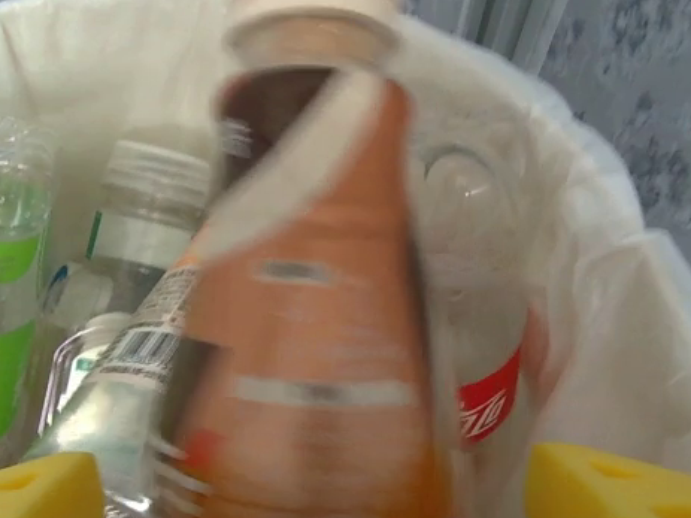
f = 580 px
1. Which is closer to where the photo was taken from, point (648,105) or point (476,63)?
Point (476,63) is closer to the camera.
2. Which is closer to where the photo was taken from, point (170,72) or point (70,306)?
Point (170,72) is closer to the camera.
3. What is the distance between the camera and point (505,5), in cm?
Close to 34.3 cm.
